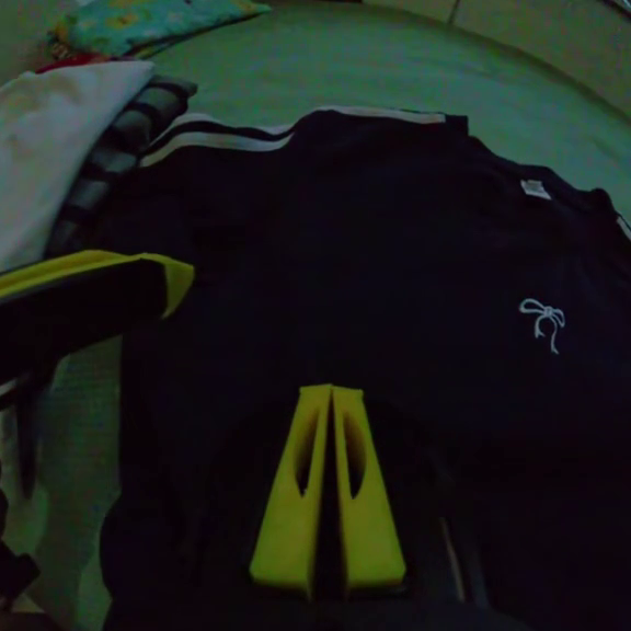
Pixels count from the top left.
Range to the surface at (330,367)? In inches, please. About 7.4 inches.
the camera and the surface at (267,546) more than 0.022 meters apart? Yes.
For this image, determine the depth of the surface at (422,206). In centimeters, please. About 25.1 centimeters.
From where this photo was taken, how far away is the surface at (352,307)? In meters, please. About 0.207 meters.
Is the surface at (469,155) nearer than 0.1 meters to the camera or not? No.
